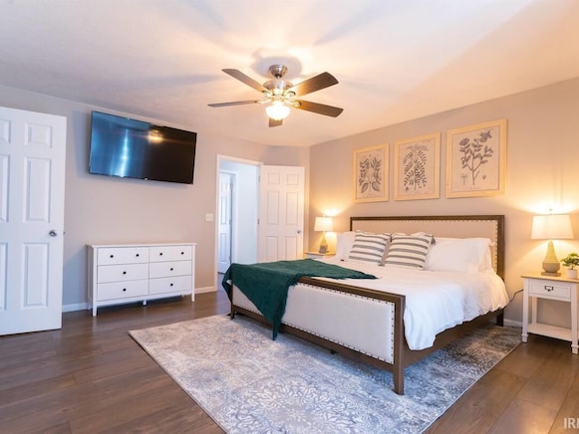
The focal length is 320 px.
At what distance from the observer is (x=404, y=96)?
354 centimetres

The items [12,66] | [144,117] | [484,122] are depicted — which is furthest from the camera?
[144,117]

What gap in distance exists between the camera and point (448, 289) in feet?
8.27

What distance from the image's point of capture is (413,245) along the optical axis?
147 inches

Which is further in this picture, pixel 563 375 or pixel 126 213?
pixel 126 213

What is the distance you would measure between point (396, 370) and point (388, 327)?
27cm

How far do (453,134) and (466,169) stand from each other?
0.47m

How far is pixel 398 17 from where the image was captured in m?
2.20

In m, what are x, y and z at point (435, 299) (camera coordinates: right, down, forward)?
(1.07, 0.60, 2.32)

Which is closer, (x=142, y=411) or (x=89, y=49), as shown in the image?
(x=142, y=411)

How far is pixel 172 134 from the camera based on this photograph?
4475 millimetres

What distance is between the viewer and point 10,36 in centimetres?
247

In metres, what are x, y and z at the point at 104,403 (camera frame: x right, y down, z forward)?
(-1.11, 1.12, 1.89)

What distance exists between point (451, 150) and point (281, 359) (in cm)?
323

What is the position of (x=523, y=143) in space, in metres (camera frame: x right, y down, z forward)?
(2.53, -0.79, 3.45)

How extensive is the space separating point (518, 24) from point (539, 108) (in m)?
1.48

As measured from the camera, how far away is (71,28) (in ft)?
7.73

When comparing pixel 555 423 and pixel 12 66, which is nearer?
pixel 555 423

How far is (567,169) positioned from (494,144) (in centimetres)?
72

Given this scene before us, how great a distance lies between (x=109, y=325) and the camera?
3.31 meters

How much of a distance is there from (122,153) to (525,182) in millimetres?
4762

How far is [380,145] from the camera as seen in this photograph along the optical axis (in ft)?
15.6

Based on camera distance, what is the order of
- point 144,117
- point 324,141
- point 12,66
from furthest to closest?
point 324,141
point 144,117
point 12,66
